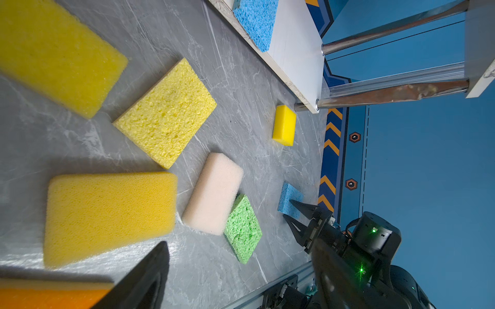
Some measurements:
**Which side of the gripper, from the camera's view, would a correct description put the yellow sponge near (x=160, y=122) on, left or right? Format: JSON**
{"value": "left"}

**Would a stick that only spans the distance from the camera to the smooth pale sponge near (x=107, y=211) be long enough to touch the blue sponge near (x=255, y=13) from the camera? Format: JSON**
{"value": "no"}

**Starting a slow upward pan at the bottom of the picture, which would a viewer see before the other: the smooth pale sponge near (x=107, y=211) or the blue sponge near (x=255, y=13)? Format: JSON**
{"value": "the smooth pale sponge"}

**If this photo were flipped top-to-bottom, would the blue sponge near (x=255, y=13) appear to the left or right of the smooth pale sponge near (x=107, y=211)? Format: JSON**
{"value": "right"}

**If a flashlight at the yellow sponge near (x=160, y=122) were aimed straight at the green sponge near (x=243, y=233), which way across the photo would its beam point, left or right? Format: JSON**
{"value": "right"}

